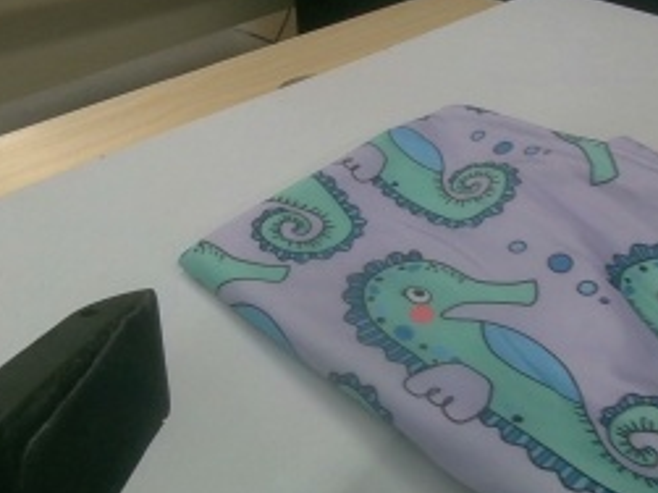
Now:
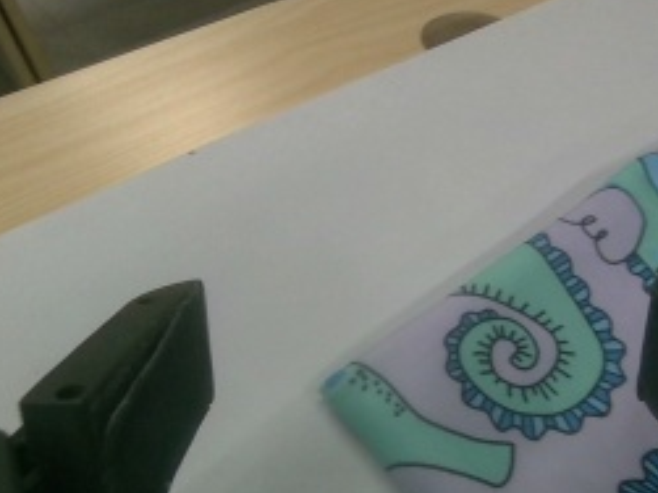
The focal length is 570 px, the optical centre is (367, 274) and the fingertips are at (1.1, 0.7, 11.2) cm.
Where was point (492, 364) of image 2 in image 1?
[280, 233]
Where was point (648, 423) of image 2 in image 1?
[372, 250]
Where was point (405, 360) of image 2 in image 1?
[228, 235]
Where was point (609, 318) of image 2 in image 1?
[358, 208]
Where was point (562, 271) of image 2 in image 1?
[329, 187]
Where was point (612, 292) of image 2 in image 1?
[361, 196]
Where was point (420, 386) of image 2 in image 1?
[235, 245]
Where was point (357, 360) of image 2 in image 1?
[201, 239]
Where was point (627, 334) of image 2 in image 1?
[369, 215]
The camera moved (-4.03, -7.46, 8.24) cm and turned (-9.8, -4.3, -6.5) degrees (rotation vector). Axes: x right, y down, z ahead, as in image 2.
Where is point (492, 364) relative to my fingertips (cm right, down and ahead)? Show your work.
Match in image 1: (280, 233)
Lens distortion: small
Without the rotation = (280, 233) rotated by (9.8, 4.3, 6.5) degrees = (332, 126)
Disparity in y = 126 - 364 = -238 px
Pixels from centre = 126 - 274 = -148 px
Depth = (focal length × move down - pixels from centre × move ahead) / disparity = (570 × (-7.46) - (-148) × 8.24) / (-238) = (-4252.2 - (-1219.52)) / (-238) = -3032.68 / (-238) = 12.7 cm
Right of the camera = (x - centre x) × depth / focal length = (492 - 367) × 12.7 / 570 = 2.8 cm
Down from the camera = (y - centre y) × depth / focal length = (364 - 274) × 12.7 / 570 = 2.0 cm
From the fingertips = (right, down, depth) - fingertips = (2.8, 2.0, 12.7) - (1.1, 0.7, 11.2) = (1.7, 1.3, 1.5) cm
Between the fingers? maybe
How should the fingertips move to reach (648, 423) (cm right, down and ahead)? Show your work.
Match in image 1: (372, 250)
Lens distortion: small
Without the rotation = (372, 250) rotated by (9.8, 4.3, 6.5) degrees = (424, 154)
Disparity in y = 154 - 423 = -269 px
Pixels from centre = 154 - 274 = -120 px
Depth = (focal length × move down - pixels from centre × move ahead) / disparity = (570 × (-7.46) - (-120) × 8.24) / (-269) = (-4252.2 - (-988.8)) / (-269) = -3263.4 / (-269) = 12.1 cm
Right of the camera = (x - centre x) × depth / focal length = (648 - 367) × 12.1 / 570 = 6.0 cm
Down from the camera = (y - centre y) × depth / focal length = (423 - 274) × 12.1 / 570 = 3.2 cm
From the fingertips = (right, down, depth) - fingertips = (6.0, 3.2, 12.1) - (1.1, 0.7, 11.2) = (4.9, 2.5, 0.9) cm
Between the fingers? no
